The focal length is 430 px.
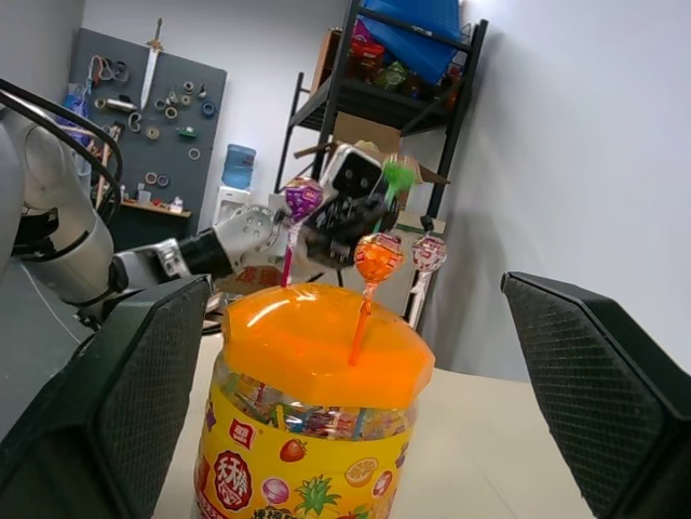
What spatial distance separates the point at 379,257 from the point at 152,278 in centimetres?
27.9

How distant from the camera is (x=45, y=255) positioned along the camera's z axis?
327 mm

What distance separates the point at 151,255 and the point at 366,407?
0.928ft

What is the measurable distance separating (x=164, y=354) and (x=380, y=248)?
151 mm

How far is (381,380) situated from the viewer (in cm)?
23.2

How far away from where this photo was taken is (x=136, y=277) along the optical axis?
40.0cm

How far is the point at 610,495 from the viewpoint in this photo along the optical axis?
2.56 inches

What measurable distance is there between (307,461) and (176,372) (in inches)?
6.74

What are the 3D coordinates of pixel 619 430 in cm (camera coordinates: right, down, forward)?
(4.2, 2.6, 6.3)

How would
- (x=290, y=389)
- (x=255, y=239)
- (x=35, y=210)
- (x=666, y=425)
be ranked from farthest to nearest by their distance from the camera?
(x=255, y=239) → (x=35, y=210) → (x=290, y=389) → (x=666, y=425)

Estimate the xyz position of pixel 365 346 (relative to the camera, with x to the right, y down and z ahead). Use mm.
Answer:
(14, 48, 235)

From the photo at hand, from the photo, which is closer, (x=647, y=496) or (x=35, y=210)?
(x=647, y=496)

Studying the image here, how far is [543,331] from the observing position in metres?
0.08

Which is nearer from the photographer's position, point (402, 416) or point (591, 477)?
point (591, 477)

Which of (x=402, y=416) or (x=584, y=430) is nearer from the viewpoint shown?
(x=584, y=430)

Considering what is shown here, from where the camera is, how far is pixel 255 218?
0.44 metres

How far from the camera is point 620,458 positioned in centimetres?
6.3

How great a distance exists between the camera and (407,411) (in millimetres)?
251

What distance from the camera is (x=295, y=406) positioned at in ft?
0.74

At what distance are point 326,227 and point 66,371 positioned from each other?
298mm

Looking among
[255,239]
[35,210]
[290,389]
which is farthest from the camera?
[255,239]

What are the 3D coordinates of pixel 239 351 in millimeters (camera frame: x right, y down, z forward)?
(-56, 52, 239)

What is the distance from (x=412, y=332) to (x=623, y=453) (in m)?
0.22
